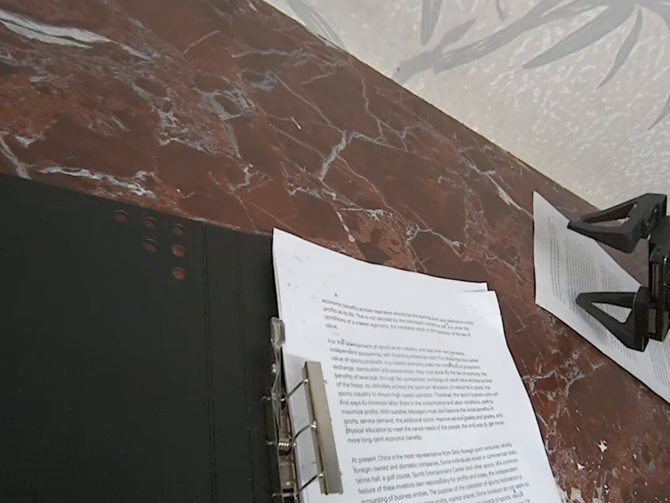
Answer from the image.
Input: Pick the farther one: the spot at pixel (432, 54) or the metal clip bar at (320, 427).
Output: spot at pixel (432, 54)
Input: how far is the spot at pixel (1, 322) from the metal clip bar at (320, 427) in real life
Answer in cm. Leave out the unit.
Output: 14.7
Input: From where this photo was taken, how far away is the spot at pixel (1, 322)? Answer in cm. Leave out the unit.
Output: 24.6
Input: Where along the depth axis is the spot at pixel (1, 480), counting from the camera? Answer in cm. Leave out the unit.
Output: 21.1
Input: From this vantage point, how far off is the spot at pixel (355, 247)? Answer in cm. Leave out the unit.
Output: 39.9
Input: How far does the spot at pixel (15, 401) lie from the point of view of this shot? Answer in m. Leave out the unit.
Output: 0.229
